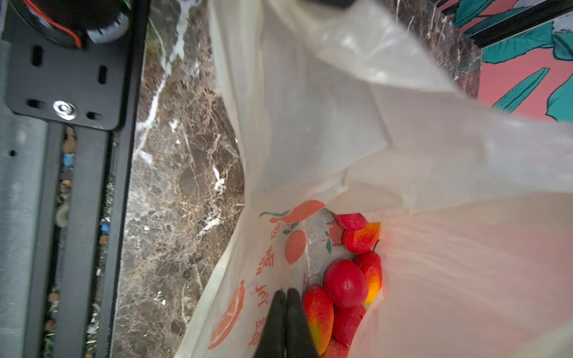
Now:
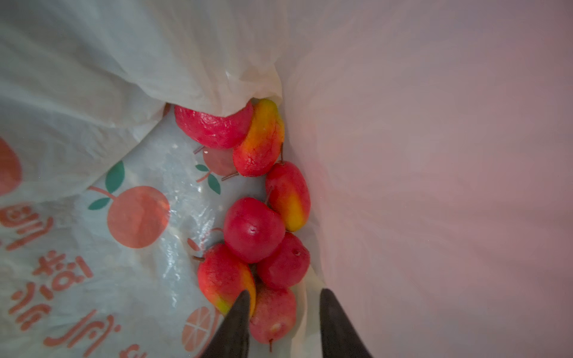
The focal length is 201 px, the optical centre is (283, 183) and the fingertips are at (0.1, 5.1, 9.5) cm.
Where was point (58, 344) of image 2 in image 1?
[257, 291]
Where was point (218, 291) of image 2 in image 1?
[317, 316]
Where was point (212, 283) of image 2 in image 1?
[316, 308]
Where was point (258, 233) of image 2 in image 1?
[349, 290]
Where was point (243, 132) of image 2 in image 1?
[361, 226]
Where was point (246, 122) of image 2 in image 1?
[365, 223]
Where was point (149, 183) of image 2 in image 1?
[304, 231]
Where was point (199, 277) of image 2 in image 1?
[306, 298]
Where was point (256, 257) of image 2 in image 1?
[342, 304]
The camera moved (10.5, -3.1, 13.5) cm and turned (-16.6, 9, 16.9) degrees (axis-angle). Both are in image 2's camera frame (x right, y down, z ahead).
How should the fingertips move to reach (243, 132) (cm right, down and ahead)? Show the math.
In image 1: (361, 226)
Lens distortion: small
Without the rotation = (361, 226) rotated by (16.6, -9, -16.9) degrees = (327, 148)
Disparity in x = 327 - 243 = 84 px
Pixels from centre = 327 - 283 = 44 px
Depth = (focal length * move right - pixels from centre * move ahead) / disparity = (201 * 10.5 - 44 * 13.5) / 84 = (2110.5 - 594) / 84 = 1516.5 / 84 = 18.1 cm
Right of the camera ~ -3.7 cm
Down from the camera ~ -4.3 cm
From the fingertips = (right, down, depth) - fingertips = (-3.7, -4.3, 18.1) - (0.1, 5.1, 9.5) = (-3.8, -9.4, 8.6) cm
Would closing now pinch that exact spot? no
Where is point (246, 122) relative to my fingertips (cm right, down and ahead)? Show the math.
In image 1: (365, 223)
Lens distortion: small
Without the rotation = (365, 223) rotated by (16.6, -9, -16.9) degrees = (330, 145)
Disparity in x = 330 - 246 = 84 px
Pixels from centre = 330 - 283 = 47 px
Depth = (focal length * move right - pixels from centre * move ahead) / disparity = (201 * 10.5 - 47 * 13.5) / 84 = (2110.5 - 634.5) / 84 = 1476 / 84 = 17.6 cm
Right of the camera ~ -3.2 cm
Down from the camera ~ -5.0 cm
From the fingertips = (right, down, depth) - fingertips = (-3.2, -5.0, 17.6) - (0.1, 5.1, 9.5) = (-3.3, -10.1, 8.1) cm
Would closing now pinch that exact spot? no
